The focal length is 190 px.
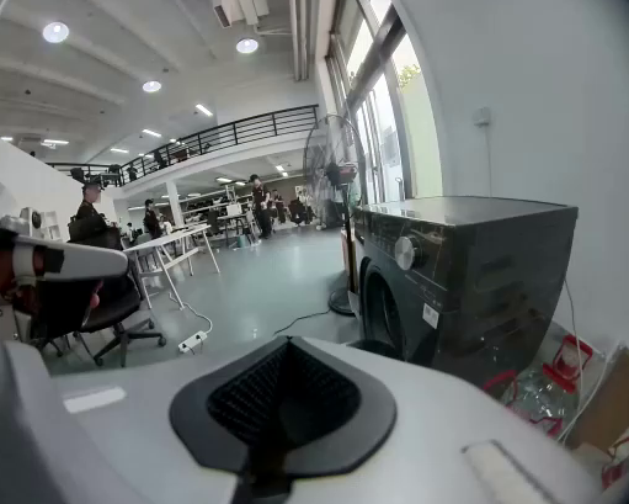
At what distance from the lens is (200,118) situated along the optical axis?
3.85 meters

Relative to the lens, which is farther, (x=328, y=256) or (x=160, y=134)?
(x=160, y=134)

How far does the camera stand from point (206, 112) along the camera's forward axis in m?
3.79

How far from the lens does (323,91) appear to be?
3.70m

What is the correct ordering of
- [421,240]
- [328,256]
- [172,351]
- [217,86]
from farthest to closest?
1. [217,86]
2. [328,256]
3. [172,351]
4. [421,240]

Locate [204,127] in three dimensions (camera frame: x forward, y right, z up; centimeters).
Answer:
(410.4, -304.3, 358.2)

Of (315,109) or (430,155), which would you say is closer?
(430,155)

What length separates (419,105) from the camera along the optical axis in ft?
4.51

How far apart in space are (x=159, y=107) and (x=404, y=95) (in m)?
5.64

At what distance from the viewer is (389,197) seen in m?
2.54

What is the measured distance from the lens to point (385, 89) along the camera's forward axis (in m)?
1.82

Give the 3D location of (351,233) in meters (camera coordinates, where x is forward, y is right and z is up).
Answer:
(1.454, 0.292, 0.144)

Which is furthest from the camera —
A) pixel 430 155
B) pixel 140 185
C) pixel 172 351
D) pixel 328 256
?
pixel 140 185

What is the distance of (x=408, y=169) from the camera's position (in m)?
1.91

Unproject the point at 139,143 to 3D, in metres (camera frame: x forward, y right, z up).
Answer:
(3.568, -5.100, 3.250)

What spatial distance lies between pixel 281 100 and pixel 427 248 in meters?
5.73

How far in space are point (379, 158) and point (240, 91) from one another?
4186mm

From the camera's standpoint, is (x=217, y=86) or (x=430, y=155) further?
(x=217, y=86)

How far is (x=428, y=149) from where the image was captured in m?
1.47

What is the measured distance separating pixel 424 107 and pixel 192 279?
3490 mm

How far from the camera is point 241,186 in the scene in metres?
5.01

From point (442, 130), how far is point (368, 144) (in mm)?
2137

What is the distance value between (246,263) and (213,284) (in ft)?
2.47
